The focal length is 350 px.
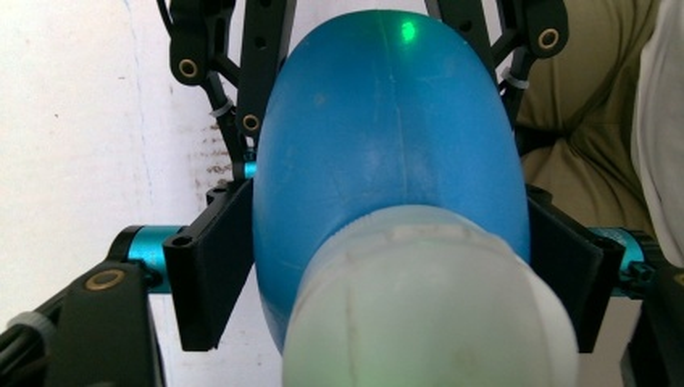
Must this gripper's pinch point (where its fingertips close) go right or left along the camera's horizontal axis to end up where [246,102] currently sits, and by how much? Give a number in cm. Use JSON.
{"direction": "left", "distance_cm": 3.8}

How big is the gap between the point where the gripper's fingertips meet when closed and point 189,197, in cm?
21.7

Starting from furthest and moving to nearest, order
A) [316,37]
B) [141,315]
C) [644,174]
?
[644,174], [316,37], [141,315]

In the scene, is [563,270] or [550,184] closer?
[563,270]

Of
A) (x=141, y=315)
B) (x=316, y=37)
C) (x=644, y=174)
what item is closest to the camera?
(x=141, y=315)

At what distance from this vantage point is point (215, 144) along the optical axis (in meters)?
0.28

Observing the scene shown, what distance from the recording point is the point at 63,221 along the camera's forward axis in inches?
11.16

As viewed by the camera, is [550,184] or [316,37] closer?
[316,37]

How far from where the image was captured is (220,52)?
10.2cm

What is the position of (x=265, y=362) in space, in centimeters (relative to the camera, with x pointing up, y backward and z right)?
(-14.5, -30.0, -6.6)

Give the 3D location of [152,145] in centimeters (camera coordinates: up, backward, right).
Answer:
(3.8, -28.0, -15.3)

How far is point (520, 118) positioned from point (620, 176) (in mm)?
131

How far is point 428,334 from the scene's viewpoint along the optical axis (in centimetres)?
4.5

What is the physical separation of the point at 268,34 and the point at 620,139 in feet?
1.49

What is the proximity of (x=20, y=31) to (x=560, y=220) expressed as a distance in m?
0.38

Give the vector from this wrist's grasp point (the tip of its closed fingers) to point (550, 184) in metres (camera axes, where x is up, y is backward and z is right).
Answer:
(0.018, -0.314, 0.246)

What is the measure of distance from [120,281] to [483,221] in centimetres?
6.7

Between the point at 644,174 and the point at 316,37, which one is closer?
the point at 316,37

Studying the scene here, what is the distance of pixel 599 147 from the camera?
414 millimetres

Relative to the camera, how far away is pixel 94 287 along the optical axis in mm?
63

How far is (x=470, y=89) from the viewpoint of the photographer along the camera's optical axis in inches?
3.02

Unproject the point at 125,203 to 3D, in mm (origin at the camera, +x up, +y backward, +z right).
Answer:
(-9, -284, -177)

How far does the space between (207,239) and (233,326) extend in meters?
0.25

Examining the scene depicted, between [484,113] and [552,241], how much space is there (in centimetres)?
3.2

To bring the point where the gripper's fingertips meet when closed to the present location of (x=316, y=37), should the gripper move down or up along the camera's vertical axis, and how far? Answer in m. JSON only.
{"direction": "up", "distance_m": 0.044}

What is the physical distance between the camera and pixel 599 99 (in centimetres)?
41.5

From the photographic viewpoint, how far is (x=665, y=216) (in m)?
0.37
